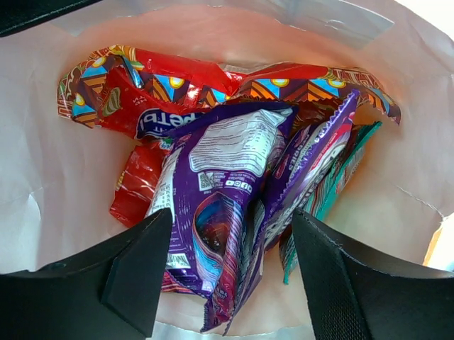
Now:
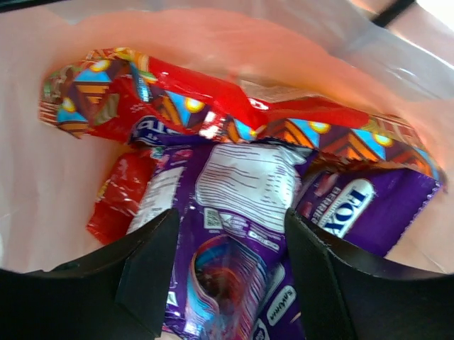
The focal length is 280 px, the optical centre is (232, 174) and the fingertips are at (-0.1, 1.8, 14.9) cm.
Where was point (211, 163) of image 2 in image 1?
[204, 138]
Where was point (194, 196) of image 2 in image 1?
[188, 166]
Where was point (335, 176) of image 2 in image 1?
[308, 127]
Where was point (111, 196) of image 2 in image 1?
[128, 184]
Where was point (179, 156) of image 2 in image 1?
[181, 141]
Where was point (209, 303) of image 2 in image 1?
[216, 259]
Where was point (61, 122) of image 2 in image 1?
[76, 116]
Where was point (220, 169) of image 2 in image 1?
[211, 140]
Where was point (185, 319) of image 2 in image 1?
[201, 279]
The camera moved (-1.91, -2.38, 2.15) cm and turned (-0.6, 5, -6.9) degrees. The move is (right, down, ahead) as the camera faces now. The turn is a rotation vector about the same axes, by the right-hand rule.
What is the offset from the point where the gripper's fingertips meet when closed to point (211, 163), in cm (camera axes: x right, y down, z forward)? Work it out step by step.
Same point in image 1: (204, 138)
Lens distortion: small
Corrected for the turn = (204, 138) rotated by (0.6, -5, 6.9) degrees = (184, 130)
Disparity in y = 130 − 163 = -33 px
Pixels from centre = 130 − 174 = -44 px
Depth = (focal length × move down − pixels from centre × move ahead) ÷ disparity = (280 × (-2.38) − (-44) × 2.15) ÷ (-33) = (-666.4 − (-94.6)) ÷ (-33) = -571.8 ÷ (-33) = 17.3 cm
Right of the camera = (x − centre x) × depth ÷ focal length = (211 − 232) × 17.3 ÷ 280 = -1.3 cm
Down from the camera = (y − centre y) × depth ÷ focal length = (163 − 174) × 17.3 ÷ 280 = -0.7 cm
Offset = (right, down, depth) − fingertips = (-1.3, -0.7, 17.3) − (-0.1, 1.8, 14.9) = (-1.2, -2.5, 2.4) cm
Is that point where the fingertips would close? no
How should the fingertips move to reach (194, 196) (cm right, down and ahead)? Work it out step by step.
Same point in image 1: (188, 166)
Lens distortion: small
Corrected for the turn = (188, 166) rotated by (0.6, -5, 6.9) degrees = (164, 156)
Disparity in y = 156 − 196 = -40 px
Pixels from centre = 156 − 174 = -18 px
Depth = (focal length × move down − pixels from centre × move ahead) ÷ disparity = (280 × (-2.38) − (-18) × 2.15) ÷ (-40) = (-666.4 − (-38.7)) ÷ (-40) = -627.7 ÷ (-40) = 15.7 cm
Right of the camera = (x − centre x) × depth ÷ focal length = (194 − 232) × 15.7 ÷ 280 = -2.1 cm
Down from the camera = (y − centre y) × depth ÷ focal length = (196 − 174) × 15.7 ÷ 280 = 1.2 cm
Offset = (right, down, depth) − fingertips = (-2.1, 1.2, 15.7) − (-0.1, 1.8, 14.9) = (-2.0, -0.6, 0.8) cm
Is that point where the fingertips would close? maybe
